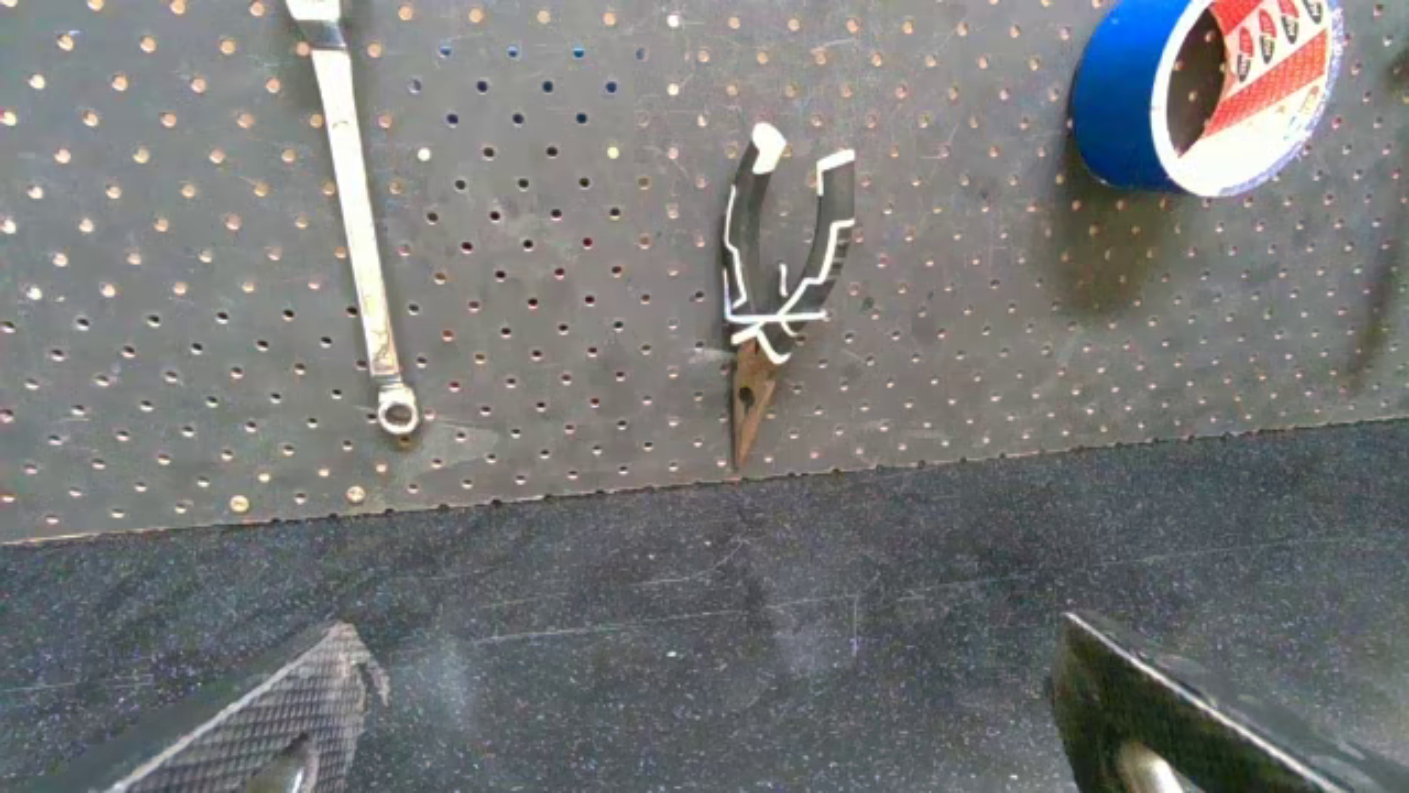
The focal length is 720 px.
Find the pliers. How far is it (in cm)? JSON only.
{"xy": [776, 300], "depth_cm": 34.3}
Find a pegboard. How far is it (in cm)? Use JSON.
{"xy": [1068, 316], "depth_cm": 37.9}
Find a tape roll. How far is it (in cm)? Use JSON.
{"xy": [1280, 31], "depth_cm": 30.6}
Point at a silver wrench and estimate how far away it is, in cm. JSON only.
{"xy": [364, 254], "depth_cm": 29.7}
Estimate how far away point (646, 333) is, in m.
0.34
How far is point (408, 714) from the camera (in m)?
0.26
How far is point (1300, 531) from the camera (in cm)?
36.5
